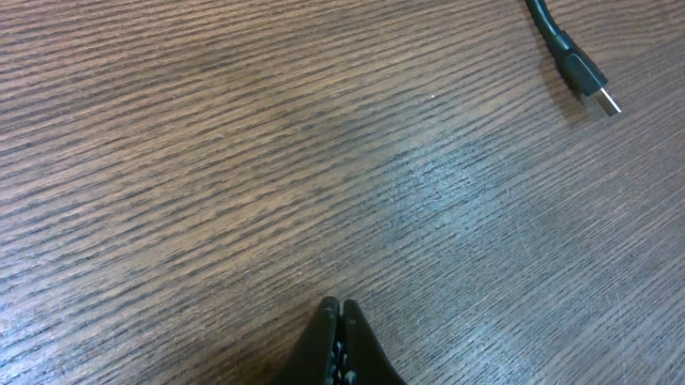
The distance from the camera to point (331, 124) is 11.0 centimetres.
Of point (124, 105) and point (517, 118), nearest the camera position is point (124, 105).
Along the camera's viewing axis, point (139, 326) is 8.5 centimetres out.
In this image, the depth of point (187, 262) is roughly 9.0 centimetres.
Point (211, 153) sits 9.7 centimetres from the camera.
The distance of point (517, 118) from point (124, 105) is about 13.5 centimetres.
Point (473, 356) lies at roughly 11.3 centimetres from the camera.
